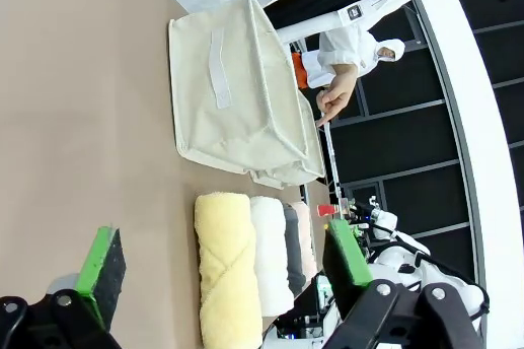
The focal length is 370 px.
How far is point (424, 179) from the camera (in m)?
3.65
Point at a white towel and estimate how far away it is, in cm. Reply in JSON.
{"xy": [267, 213], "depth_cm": 61.2}
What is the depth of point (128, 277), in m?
0.33
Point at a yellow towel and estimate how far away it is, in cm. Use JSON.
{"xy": [231, 312], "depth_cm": 42.1}
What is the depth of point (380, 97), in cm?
403.6
